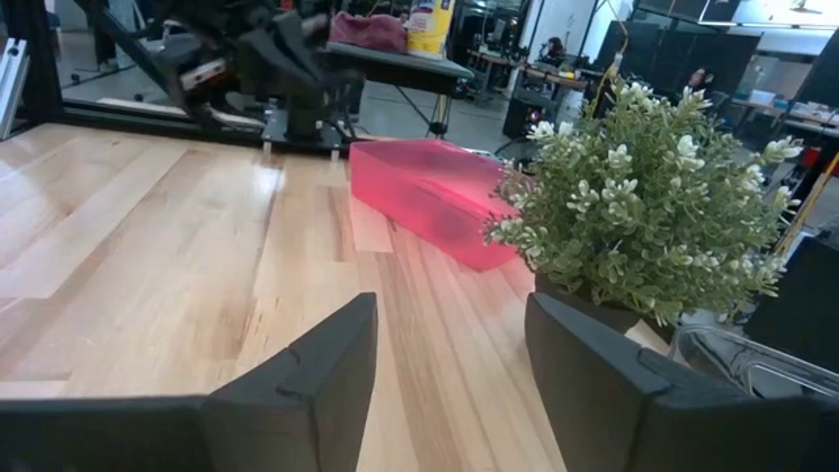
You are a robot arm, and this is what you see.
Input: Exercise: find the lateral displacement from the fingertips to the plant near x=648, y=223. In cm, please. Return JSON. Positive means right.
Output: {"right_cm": 11.7}
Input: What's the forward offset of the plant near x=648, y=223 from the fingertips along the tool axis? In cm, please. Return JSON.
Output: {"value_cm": 12.5}
